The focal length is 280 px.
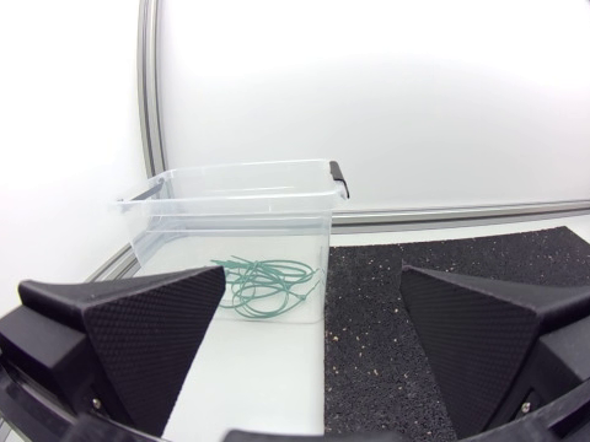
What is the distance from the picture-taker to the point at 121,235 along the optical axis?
18.79 inches

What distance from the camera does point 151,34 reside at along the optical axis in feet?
1.473

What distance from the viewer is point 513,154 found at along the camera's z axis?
51.7cm

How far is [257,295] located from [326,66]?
1.456ft

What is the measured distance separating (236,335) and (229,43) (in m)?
0.542

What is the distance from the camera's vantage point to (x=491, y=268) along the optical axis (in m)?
0.368

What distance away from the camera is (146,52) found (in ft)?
1.516

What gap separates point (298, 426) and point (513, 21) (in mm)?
865

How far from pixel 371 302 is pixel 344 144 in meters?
0.339

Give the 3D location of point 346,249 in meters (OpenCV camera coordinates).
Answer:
(0.089, 0.051, 0.483)

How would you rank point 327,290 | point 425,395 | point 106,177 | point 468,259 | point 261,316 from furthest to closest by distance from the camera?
point 106,177 > point 468,259 > point 327,290 > point 261,316 > point 425,395

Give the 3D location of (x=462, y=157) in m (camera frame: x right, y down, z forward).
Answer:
(0.379, -0.139, 0.537)

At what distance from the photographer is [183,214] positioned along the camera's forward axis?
268 mm

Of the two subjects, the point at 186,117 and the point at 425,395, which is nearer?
the point at 425,395

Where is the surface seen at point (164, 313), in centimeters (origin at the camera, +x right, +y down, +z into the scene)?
(-3.6, 2.6, 6.7)

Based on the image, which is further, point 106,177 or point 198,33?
point 198,33

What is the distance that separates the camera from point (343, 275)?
410mm

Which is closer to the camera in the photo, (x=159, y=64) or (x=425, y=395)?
(x=425, y=395)

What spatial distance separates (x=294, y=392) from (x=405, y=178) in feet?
1.594

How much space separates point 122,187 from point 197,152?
187mm

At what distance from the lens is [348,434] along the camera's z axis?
180 millimetres

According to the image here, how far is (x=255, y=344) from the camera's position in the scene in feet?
1.009

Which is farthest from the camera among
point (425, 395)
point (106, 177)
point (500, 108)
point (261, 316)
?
point (500, 108)
